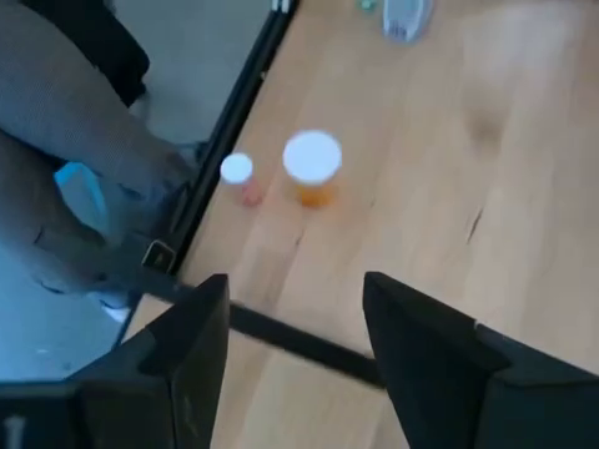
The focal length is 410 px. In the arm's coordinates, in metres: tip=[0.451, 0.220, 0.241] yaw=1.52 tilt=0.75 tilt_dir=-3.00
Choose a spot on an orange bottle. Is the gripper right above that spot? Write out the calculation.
Orange bottle: pixel (311, 168)
Spot straight below the gripper: (328, 349)
Error right in the image ≈ -0.005 m
Error up in the image ≈ 0.131 m
Image right, in the arm's axes = (cos(yaw), sin(yaw)) = (cos(1.52), sin(1.52)) = (0.051, 0.999)
Image up, in the arm's axes = (-sin(yaw), cos(yaw)) = (-0.999, 0.051)
Move = error right × image right + error up × image up = -0.005 × (0.051, 0.999) + 0.131 × (-0.999, 0.051) = (-0.131, 0.002) m
Target = tip + move = (0.451, 0.220) + (-0.131, 0.002) = (0.320, 0.222) m
Length of the move = √((-0.131)² + 0.002²) = 0.131 m
Lined up (within 0.02 m)? 0.131 ≥ 0.02, so no
